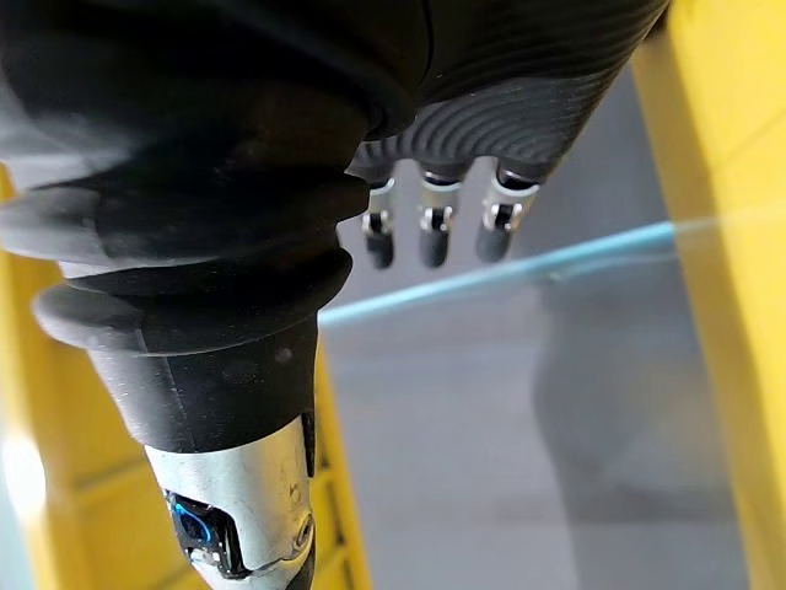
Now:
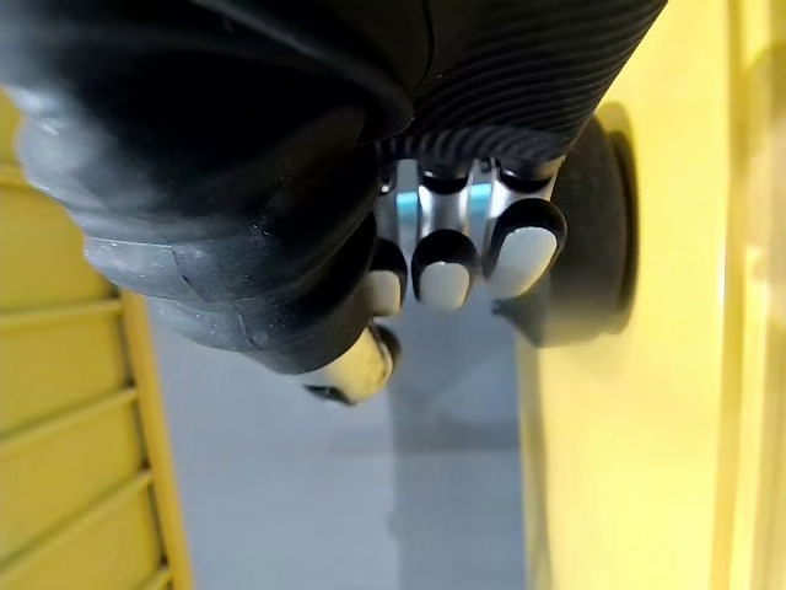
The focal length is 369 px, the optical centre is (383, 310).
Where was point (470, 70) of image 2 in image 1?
on the gripper
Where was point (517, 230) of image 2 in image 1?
moved
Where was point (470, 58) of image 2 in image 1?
on the gripper
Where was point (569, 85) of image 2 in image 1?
on the gripper
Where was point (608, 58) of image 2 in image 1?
on the gripper
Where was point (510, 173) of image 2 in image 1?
on the gripper
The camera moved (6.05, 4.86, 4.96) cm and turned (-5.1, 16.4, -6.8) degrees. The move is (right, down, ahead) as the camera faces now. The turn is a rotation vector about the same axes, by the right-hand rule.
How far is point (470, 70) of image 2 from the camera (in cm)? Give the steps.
Match in image 1: it moves with the camera, so can't triangulate
Depth: about 6.5 cm
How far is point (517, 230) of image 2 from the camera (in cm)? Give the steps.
Match in image 1: it moved, so can't triangulate
Depth: about 11.4 cm
